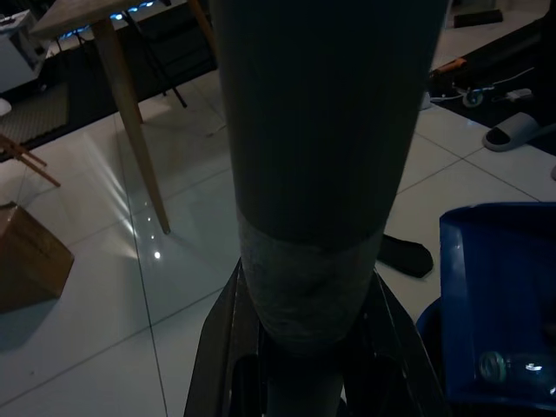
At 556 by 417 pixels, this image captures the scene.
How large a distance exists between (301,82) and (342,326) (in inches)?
1.72

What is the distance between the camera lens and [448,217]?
53.3cm

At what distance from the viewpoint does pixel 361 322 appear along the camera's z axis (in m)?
0.069

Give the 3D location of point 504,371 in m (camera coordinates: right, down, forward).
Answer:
(0.274, 0.200, 0.430)

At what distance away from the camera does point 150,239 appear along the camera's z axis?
125.4 cm

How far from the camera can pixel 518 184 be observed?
40.85 inches

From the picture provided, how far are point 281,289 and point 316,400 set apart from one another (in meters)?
0.039

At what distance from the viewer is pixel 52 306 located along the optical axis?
3.756 ft

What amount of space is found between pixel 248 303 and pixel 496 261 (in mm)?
543

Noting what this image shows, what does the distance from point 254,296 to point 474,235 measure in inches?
21.27

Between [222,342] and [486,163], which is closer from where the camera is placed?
[222,342]

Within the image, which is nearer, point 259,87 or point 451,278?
point 259,87

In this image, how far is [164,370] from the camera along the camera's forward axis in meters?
0.887

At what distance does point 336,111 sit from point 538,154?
1.333m

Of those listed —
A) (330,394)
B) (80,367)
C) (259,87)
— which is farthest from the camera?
(80,367)

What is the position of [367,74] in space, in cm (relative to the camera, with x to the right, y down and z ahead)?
(1.2, -1.8, 4.8)

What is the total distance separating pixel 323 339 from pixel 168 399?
3.016 feet

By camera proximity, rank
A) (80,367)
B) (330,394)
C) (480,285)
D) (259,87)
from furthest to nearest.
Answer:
(80,367), (480,285), (330,394), (259,87)

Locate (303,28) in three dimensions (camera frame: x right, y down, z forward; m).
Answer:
(0.003, -0.023, 0.044)

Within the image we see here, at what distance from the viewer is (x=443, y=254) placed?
52.0 cm

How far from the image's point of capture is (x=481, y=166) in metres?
1.128

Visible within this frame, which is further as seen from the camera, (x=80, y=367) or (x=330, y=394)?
(x=80, y=367)

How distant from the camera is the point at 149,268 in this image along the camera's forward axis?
115.2 cm
